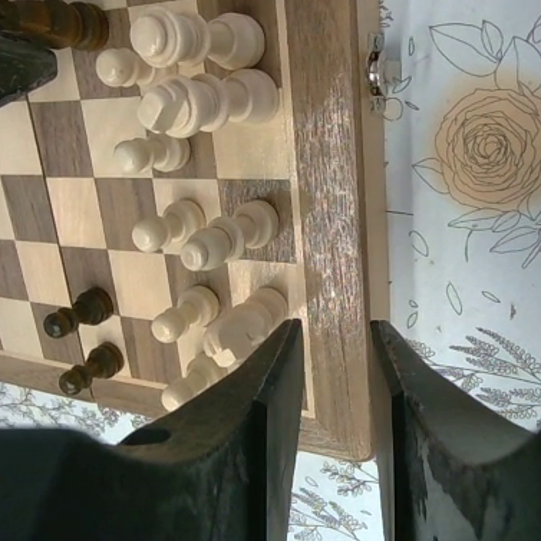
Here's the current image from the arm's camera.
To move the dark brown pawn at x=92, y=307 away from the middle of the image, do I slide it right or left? left
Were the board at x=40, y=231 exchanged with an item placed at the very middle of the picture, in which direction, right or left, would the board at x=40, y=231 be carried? right
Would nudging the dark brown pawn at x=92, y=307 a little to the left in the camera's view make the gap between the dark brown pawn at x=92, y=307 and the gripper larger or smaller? larger
